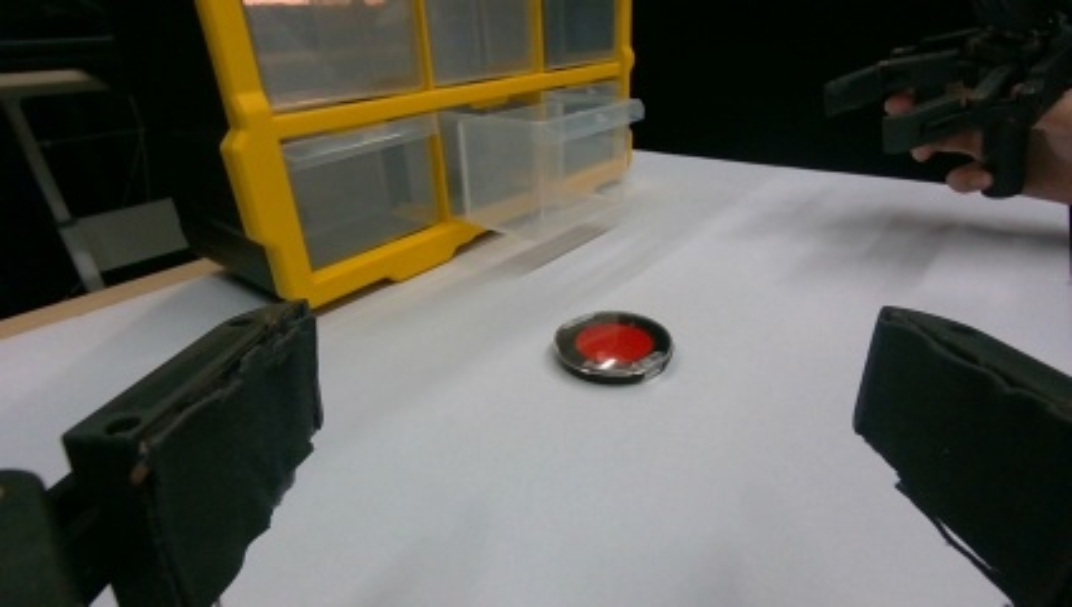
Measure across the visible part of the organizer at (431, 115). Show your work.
Actual size ≈ 27.9 cm
Edges: (221, 153), (628, 153)
Size in the image = 628 - 221 = 407 px
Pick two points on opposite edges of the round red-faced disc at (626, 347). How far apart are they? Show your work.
Actual size ≈ 5.8 cm
Edges: (557, 347), (671, 347)
Size in the image = 671 - 557 = 114 px
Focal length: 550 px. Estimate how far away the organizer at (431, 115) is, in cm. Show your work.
Distance from the camera = focal length · actual size / size in the image = 550 · 27.9 / 407 = 37.7 cm
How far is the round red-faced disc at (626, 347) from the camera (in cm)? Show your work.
Distance from the camera = focal length · actual size / size in the image = 550 · 5.8 / 114 = 28.0 cm
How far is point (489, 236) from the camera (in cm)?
46.3
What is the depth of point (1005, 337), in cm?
29.0
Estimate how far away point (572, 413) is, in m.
0.250
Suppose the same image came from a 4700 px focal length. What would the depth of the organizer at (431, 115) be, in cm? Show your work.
Distance from the camera = focal length · actual size / size in the image = 4700 · 27.9 / 407 = 322.2 cm
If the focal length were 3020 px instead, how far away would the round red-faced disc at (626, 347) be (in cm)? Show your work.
Distance from the camera = focal length · actual size / size in the image = 3020 · 5.8 / 114 = 153.6 cm
